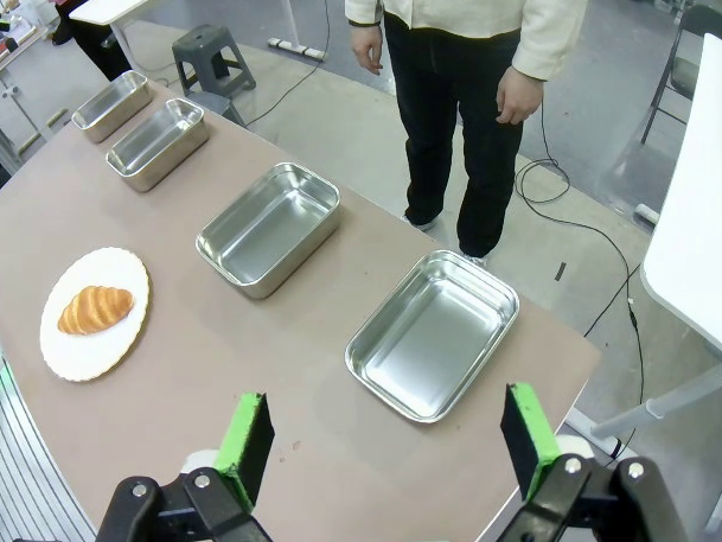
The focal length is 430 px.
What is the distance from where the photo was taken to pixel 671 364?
4.086 feet

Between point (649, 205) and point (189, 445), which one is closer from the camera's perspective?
point (189, 445)

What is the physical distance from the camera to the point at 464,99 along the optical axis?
0.931 metres

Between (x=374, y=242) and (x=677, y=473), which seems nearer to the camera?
(x=374, y=242)

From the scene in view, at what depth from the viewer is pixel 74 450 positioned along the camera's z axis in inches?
18.23

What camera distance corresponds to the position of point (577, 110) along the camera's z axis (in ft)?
6.406

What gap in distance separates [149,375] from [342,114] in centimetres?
185.8

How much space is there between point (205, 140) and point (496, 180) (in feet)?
2.578

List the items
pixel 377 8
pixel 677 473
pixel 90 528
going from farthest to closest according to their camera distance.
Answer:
1. pixel 677 473
2. pixel 377 8
3. pixel 90 528

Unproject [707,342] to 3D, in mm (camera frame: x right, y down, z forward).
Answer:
(1339, 266, 1256)

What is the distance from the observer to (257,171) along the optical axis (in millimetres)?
667

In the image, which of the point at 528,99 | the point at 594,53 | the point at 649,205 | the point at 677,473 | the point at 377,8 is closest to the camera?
the point at 528,99

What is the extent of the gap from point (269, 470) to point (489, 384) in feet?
0.878

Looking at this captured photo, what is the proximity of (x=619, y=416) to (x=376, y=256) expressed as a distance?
851 millimetres

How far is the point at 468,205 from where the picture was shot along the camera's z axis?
130.6 centimetres

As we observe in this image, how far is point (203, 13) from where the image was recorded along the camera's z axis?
3.047 m

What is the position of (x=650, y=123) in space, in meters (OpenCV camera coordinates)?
(1.450, -0.750, 1.723)

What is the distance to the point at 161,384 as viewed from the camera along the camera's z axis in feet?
1.648

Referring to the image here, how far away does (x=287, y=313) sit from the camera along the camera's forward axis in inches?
21.11

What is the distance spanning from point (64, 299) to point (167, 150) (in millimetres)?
302

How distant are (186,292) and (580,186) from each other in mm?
1694

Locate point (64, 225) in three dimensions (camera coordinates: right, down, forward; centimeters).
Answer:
(-56.1, -8.9, 67.5)
